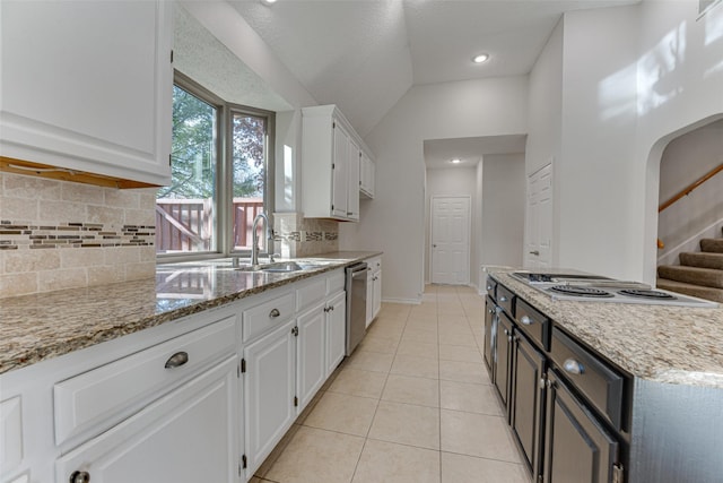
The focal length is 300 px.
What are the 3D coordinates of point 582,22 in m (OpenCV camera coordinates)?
(2.36, -2.35, 3.24)

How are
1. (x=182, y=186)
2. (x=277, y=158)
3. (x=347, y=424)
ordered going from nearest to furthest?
(x=347, y=424) → (x=182, y=186) → (x=277, y=158)

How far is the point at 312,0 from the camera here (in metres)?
2.30

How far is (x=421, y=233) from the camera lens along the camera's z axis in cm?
486

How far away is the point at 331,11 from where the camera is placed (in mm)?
2486

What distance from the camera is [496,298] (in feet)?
6.58

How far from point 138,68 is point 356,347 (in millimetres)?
2640

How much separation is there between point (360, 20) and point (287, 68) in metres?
0.80

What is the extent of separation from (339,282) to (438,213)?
5079mm

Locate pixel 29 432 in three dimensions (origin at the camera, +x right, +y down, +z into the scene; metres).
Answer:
(-0.63, 0.36, 0.58)

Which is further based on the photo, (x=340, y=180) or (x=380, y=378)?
(x=340, y=180)

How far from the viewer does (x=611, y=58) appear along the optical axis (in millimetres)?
3221

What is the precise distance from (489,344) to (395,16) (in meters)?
3.25

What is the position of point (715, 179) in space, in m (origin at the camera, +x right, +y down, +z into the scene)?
(4.62, -0.81, 3.94)

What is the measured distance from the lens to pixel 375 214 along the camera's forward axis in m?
4.98

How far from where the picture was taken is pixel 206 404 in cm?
102

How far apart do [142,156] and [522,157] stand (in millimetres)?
6098

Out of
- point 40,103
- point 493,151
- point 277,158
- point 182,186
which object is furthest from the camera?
point 493,151

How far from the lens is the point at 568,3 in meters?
3.13

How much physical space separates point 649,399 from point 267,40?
116 inches

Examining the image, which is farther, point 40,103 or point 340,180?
point 340,180

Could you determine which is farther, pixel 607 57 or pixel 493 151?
pixel 493 151

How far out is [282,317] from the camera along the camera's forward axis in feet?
5.02
